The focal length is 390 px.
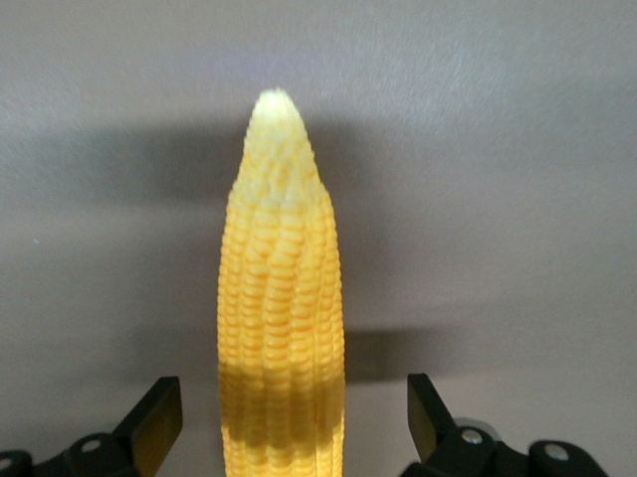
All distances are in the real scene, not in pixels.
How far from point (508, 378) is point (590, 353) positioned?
39mm

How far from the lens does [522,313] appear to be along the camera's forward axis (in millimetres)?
170

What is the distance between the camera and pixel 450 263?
6.41 inches

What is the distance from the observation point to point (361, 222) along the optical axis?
157mm

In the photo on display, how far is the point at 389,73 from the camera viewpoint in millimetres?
142

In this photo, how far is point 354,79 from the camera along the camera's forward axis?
14.2cm

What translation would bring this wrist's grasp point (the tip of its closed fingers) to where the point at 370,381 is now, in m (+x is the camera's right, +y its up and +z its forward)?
(0.034, -0.006, 0.015)

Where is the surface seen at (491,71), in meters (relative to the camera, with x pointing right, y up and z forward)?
(0.063, 0.063, 0.142)

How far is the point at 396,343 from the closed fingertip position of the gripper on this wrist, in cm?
4.8

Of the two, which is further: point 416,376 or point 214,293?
point 214,293

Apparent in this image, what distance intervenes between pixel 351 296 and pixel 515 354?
0.267ft

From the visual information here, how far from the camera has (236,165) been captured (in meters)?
0.151

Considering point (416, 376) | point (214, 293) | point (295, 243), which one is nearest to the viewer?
point (295, 243)

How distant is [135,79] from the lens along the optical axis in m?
0.142

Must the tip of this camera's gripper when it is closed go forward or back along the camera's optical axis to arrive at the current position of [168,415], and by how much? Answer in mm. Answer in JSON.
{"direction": "back", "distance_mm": 27}

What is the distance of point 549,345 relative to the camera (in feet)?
0.573

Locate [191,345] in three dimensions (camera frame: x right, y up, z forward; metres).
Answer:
(-0.058, -0.048, 0.173)

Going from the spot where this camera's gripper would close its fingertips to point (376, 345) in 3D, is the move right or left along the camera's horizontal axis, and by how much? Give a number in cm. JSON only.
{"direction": "right", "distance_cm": 3.6}

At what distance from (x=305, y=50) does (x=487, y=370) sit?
159 mm

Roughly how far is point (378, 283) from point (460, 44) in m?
0.097

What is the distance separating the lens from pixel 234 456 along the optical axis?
14.5cm

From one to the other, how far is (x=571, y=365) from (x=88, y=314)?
0.726 feet

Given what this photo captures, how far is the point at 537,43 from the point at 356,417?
17.5 cm

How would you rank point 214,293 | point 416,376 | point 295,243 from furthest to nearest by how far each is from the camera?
point 214,293 > point 416,376 > point 295,243

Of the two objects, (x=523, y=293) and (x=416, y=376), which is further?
(x=523, y=293)

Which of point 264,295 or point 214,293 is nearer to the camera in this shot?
point 264,295

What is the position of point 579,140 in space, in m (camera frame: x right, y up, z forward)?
(0.101, 0.039, 0.149)
